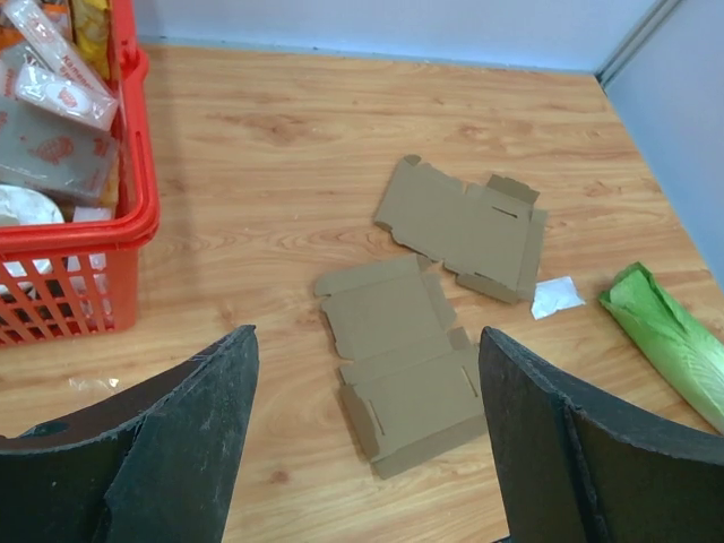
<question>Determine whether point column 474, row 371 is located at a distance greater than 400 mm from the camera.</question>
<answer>yes</answer>
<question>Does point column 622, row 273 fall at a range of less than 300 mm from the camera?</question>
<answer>no</answer>
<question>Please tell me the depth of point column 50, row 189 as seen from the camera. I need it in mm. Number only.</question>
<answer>419</answer>
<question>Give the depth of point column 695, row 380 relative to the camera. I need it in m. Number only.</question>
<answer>0.619</answer>
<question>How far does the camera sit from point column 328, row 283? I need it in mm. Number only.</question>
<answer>581</answer>
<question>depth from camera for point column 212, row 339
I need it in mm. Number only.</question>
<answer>513</answer>
